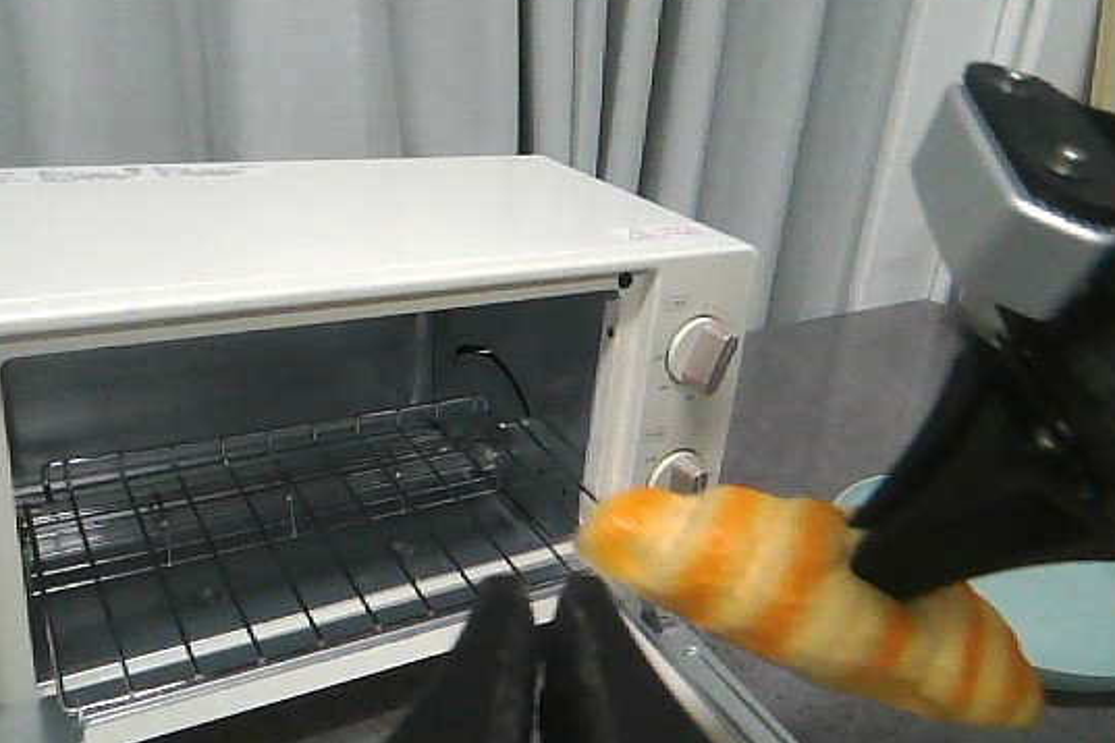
required jaw opening for the striped croissant at pixel <742, 561> = 46 millimeters
nearer of the striped croissant at pixel <742, 561> and the pale mint-green round plate at pixel <1078, 617> = the striped croissant
longest extent of the striped croissant at pixel <742, 561> = 139 millimeters
